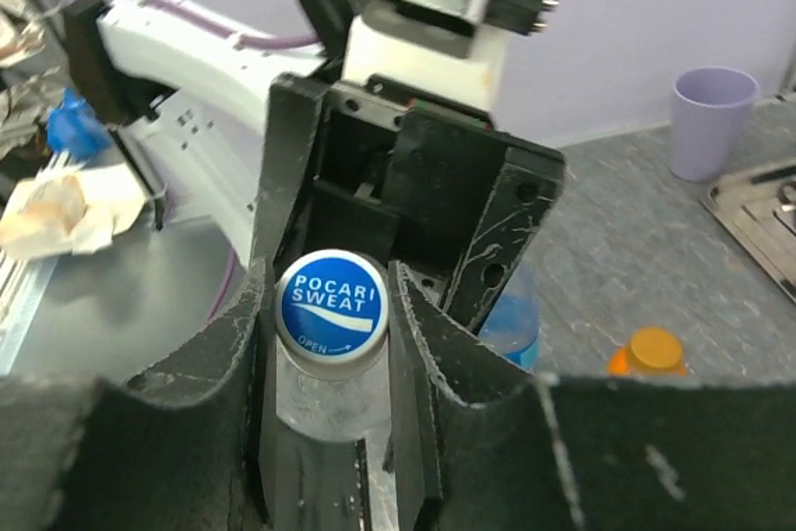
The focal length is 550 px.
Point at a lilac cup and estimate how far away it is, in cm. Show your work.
Location: (714, 98)
Opposite edges: (681, 176), (725, 69)
Size in pixels = √((725 - 681)² + (176 - 69)²) = 116 px
Real size ≈ 14.0 cm
Depth = focal length · real size / size in pixels = 550 · 14.0 / 116 = 66.4 cm
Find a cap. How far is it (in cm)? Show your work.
Location: (331, 301)
Opposite edges: (331, 249), (331, 377)
Size in pixels = 377 - 249 = 128 px
Real size ≈ 3.1 cm
Depth = focal length · real size / size in pixels = 550 · 3.1 / 128 = 13.3 cm
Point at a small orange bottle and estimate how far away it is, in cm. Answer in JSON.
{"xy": [654, 352], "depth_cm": 43.8}
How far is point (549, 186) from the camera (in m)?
0.185
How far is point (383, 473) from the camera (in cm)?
53.1
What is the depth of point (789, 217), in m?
0.637
